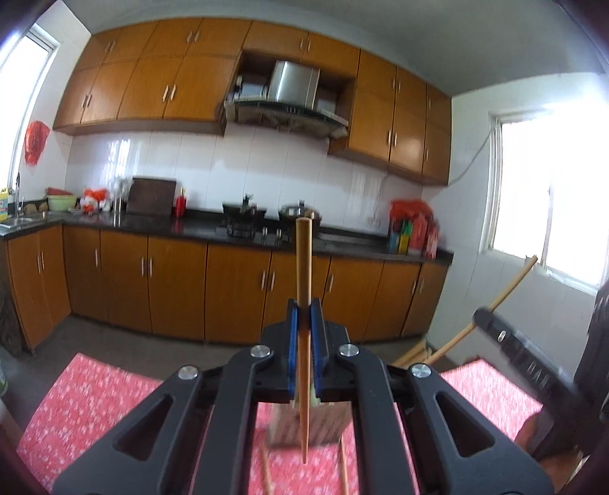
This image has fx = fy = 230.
<question>What's the camera's distance to the point at (289, 77)?
a. 3.69 m
b. 2.25 m
c. 0.83 m
d. 1.37 m</question>
<answer>d</answer>
<question>Length of the straight line joining the point at (438, 227) and the point at (371, 252)?
a. 0.89 m
b. 1.28 m</question>
<answer>a</answer>
<question>The point at (345, 181) vs the point at (371, 252), which is nearer the lens?
a. the point at (345, 181)
b. the point at (371, 252)</question>
<answer>b</answer>
<question>Let me know whether the point at (193, 264) is farther from the camera than 0.64 m.
a. Yes
b. No</question>
<answer>a</answer>
<question>What is the depth value of the point at (438, 227)?
a. 4.79 m
b. 1.97 m
c. 3.07 m
d. 7.46 m</question>
<answer>b</answer>
